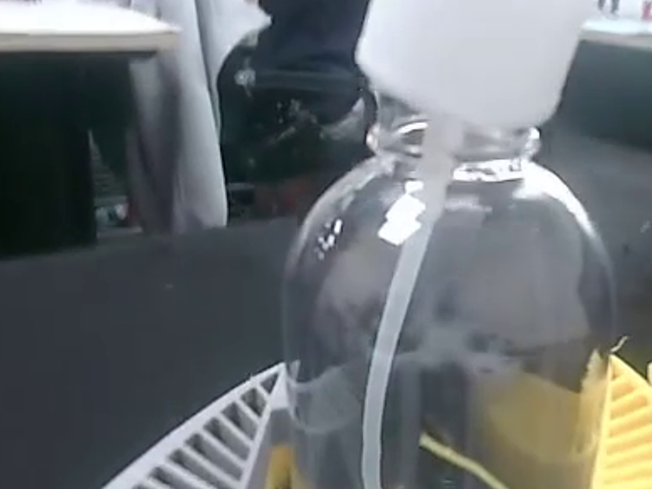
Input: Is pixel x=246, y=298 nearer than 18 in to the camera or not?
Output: Yes
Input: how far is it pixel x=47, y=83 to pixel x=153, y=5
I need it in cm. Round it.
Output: 29 cm
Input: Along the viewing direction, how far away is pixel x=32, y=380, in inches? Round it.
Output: 11 in
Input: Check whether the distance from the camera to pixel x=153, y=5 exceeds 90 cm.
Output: Yes
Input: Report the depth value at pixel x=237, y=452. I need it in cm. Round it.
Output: 10 cm
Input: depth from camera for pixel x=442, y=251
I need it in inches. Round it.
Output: 3 in
